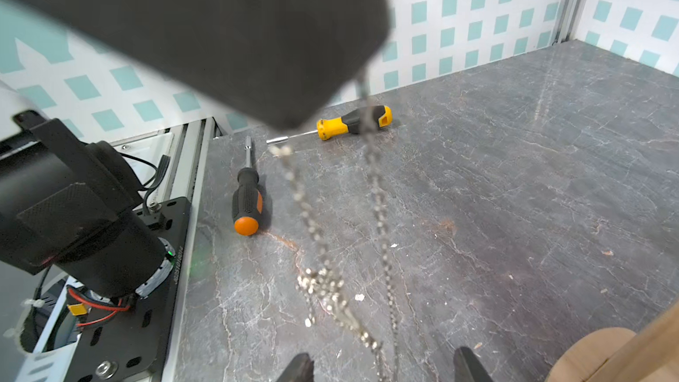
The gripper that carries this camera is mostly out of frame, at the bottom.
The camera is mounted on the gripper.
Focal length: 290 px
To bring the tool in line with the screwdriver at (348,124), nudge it left.
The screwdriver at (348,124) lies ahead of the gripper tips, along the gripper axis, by 368 millimeters.
